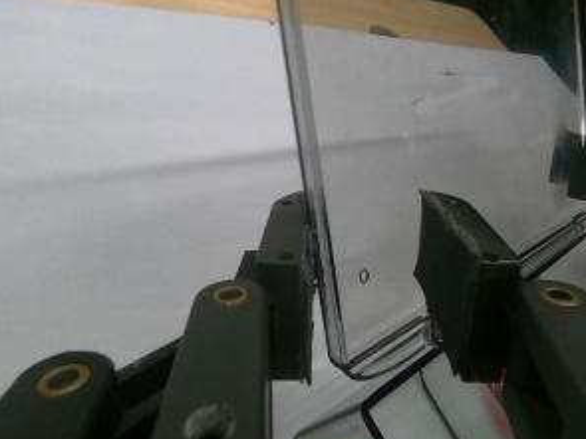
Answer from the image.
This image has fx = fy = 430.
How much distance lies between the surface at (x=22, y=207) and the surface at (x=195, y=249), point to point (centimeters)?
roughly 4.8 centimetres

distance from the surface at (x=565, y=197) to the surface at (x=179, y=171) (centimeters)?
roughly 16.0 centimetres

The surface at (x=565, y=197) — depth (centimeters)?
roughly 17.9 centimetres

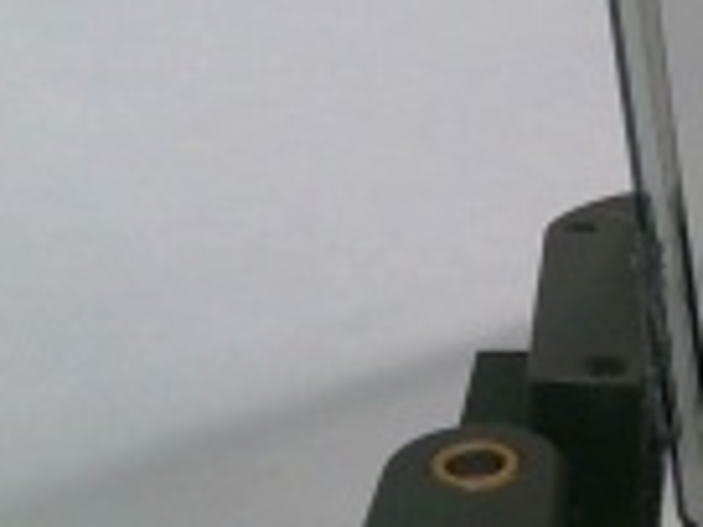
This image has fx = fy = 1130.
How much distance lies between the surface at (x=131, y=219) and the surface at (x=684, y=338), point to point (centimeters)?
roughly 10.8 centimetres

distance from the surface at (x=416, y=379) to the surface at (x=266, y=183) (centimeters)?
roughly 4.6 centimetres

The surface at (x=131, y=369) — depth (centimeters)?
roughly 16.0 centimetres

